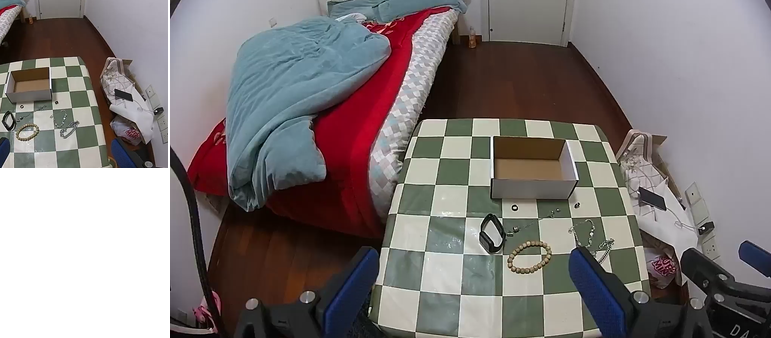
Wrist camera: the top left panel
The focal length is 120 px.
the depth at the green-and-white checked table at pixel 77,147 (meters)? The z-distance from the camera to the green-and-white checked table at pixel 77,147 is 0.378 m.
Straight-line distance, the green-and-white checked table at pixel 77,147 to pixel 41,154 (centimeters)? The vector from the green-and-white checked table at pixel 77,147 to pixel 41,154 has a length of 12.9 cm.
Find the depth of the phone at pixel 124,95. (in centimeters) The range from the camera to the phone at pixel 124,95 is 87.9 cm.
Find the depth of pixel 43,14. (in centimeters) Looking through the camera, pixel 43,14 is about 203.8 cm away.
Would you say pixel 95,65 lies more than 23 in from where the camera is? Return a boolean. True
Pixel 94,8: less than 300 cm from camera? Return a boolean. True
